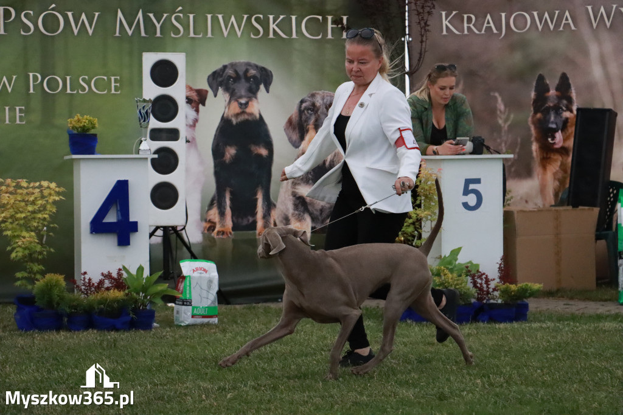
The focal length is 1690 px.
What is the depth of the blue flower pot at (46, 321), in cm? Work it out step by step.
Edges: (33, 320), (63, 320)
Actual span ~ 22.5 cm
Span in pixels = 63 - 33 = 30 px
Distance from the camera = focal length * actual span / span in pixels = 1690 * 22.5 / 30 = 1267.5 cm
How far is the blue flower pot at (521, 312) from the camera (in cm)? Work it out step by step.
Edges: (522, 301), (521, 322)
Actual span ~ 16.7 cm
Span in pixels = sqrt((522 - 521)**2 + (322 - 301)**2) = 21 px
Distance from the camera = focal length * actual span / span in pixels = 1690 * 16.7 / 21 = 1344.0 cm
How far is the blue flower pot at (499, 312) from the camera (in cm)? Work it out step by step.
Edges: (484, 310), (515, 311)
Actual span ~ 25.1 cm
Span in pixels = sqrt((515 - 484)**2 + (311 - 310)**2) = 31 px
Distance from the camera = focal length * actual span / span in pixels = 1690 * 25.1 / 31 = 1368.4 cm
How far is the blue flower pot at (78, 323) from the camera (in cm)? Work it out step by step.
Edges: (66, 321), (91, 321)
Actual span ~ 18.9 cm
Span in pixels = 91 - 66 = 25 px
Distance from the camera = focal length * actual span / span in pixels = 1690 * 18.9 / 25 = 1277.6 cm
